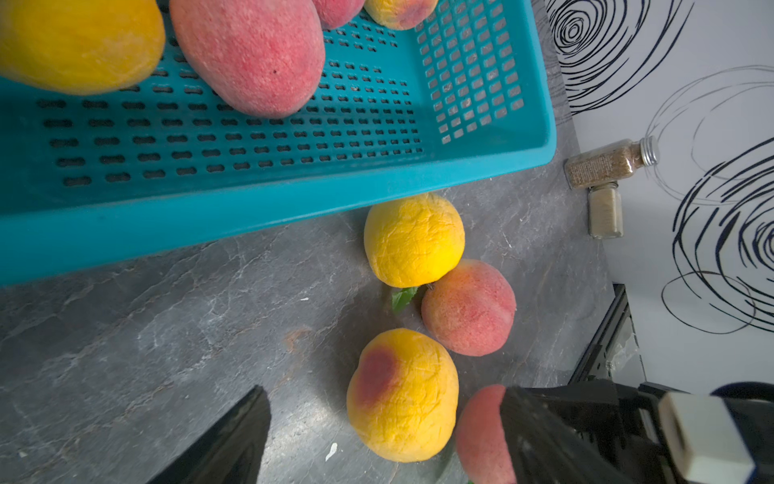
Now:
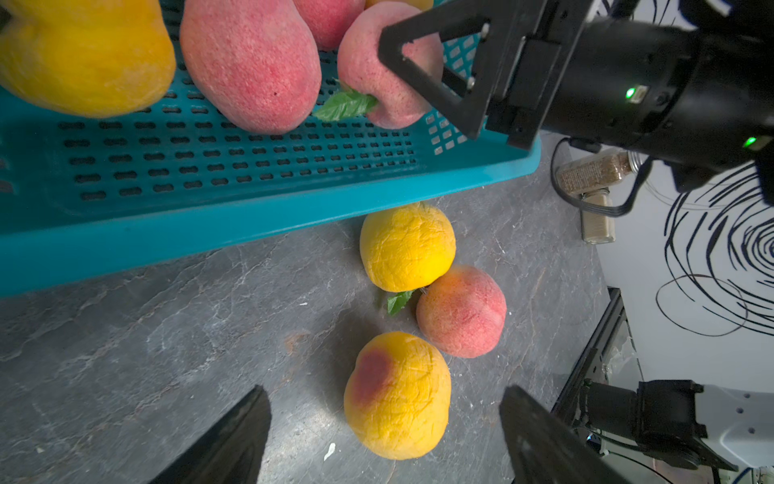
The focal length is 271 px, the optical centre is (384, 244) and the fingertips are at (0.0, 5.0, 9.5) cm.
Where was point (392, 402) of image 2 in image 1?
[398, 404]
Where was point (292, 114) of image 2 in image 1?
[293, 95]
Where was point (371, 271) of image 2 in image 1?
[376, 265]
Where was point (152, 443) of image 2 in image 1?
[145, 446]
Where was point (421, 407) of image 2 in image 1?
[429, 410]
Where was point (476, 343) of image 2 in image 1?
[484, 341]
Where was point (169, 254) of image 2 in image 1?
[161, 246]
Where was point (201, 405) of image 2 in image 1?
[197, 405]
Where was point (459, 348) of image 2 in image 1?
[467, 347]
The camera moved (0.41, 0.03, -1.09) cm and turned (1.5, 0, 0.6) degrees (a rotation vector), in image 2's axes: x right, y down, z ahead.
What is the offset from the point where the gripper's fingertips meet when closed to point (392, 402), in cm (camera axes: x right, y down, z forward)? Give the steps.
Same point in image 1: (398, 404)
Lens distortion: small
Corrected for the turn = (398, 404) rotated by (-1.5, 0, -0.6) degrees = (400, 414)
Parallax in y = 414 - 402 = 12 px
Pixels from centre = 414 - 244 = 170 px
Depth = (focal length · move down - pixels from centre · move ahead) / parallax = (271 · 0.03 - 170 · (-1.09)) / 12 = (8.13 - (-185.3)) / 12 = 193.43 / 12 = 16.1 cm
Right of the camera ≈ 0.5 cm
Down from the camera ≈ 8.8 cm
From the fingertips = (right, down, depth) - fingertips = (0.5, 8.8, 16.1) - (0.0, 5.0, 9.5) = (0.5, 3.8, 6.6) cm
Would the fingertips close on that exact spot? no
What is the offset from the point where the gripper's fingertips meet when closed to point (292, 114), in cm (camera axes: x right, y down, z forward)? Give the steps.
Same point in image 1: (293, 95)
Lens distortion: small
Corrected for the turn = (293, 95) rotated by (-1.5, 0, -0.6) degrees = (293, 105)
Parallax in y = 105 - 114 = -9 px, too small to triangulate
Depth by eye ≈ 17.1 cm
Right of the camera ≈ -5.8 cm
Down from the camera ≈ -7.7 cm
From the fingertips = (right, down, depth) - fingertips = (-5.8, -7.7, 17.1) - (0.0, 5.0, 9.5) = (-5.8, -12.7, 7.6) cm
Would the fingertips close on that exact spot? no
